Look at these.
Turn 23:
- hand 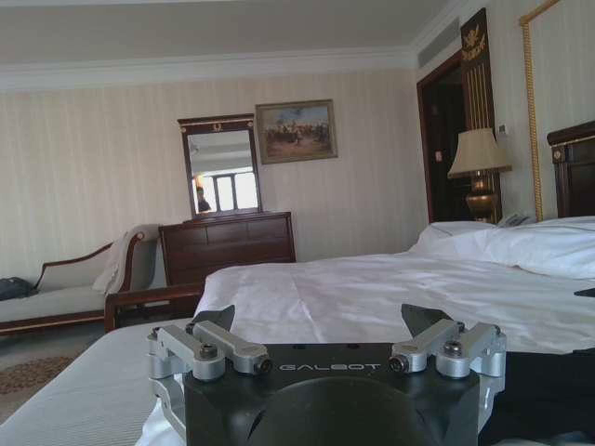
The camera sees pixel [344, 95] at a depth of three hundred eighty-six centimetres.
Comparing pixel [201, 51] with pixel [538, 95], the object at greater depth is pixel [201, 51].
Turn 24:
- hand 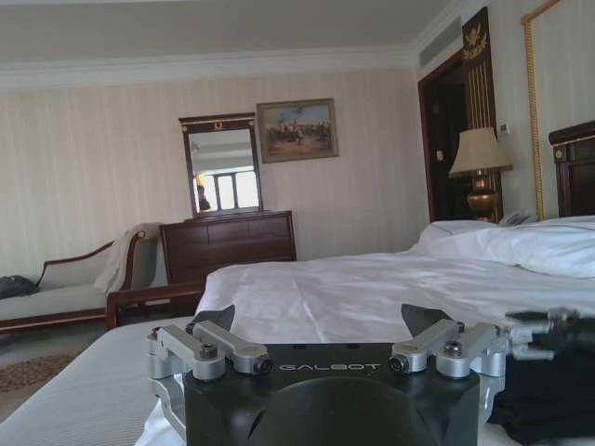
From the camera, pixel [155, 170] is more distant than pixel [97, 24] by seventy-eight centimetres.
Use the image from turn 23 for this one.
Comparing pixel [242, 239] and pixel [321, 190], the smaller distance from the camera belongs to pixel [242, 239].
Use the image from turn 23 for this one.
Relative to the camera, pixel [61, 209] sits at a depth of three hundred forty-nine centimetres.
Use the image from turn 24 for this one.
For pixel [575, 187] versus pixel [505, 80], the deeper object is pixel [505, 80].
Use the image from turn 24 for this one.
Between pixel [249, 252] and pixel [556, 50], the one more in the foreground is pixel [556, 50].
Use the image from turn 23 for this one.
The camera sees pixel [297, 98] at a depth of three hundred seventy-nine centimetres.
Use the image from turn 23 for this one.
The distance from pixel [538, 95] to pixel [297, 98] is two hundred eighteen centimetres.
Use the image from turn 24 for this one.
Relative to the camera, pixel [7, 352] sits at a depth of two hundred eighty-two centimetres.
